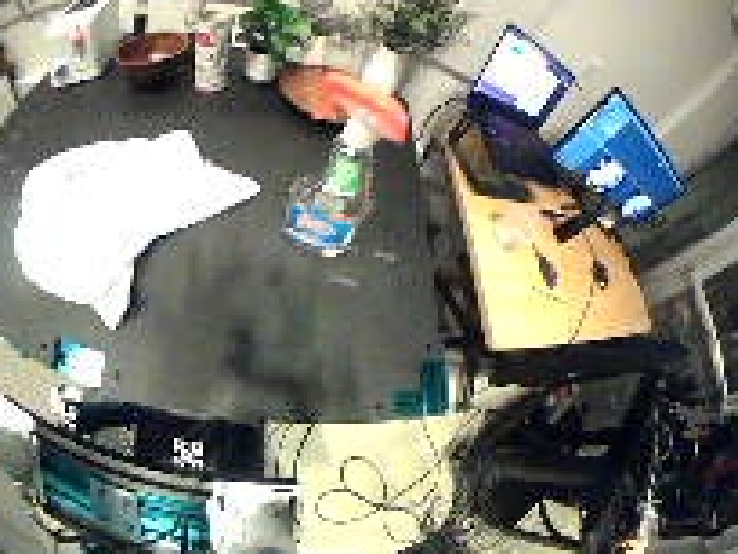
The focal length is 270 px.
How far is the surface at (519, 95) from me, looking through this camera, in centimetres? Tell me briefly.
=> Somewhere near 63.7 cm.
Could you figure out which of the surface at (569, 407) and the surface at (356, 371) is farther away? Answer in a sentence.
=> The surface at (569, 407) is the more distant one.
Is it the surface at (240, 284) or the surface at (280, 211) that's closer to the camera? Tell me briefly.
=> The surface at (240, 284).
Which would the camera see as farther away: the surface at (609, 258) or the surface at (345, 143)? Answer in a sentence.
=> I'd go with the surface at (609, 258).
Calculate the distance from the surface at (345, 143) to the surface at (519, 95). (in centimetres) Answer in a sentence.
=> My estimate is 73.1 cm.
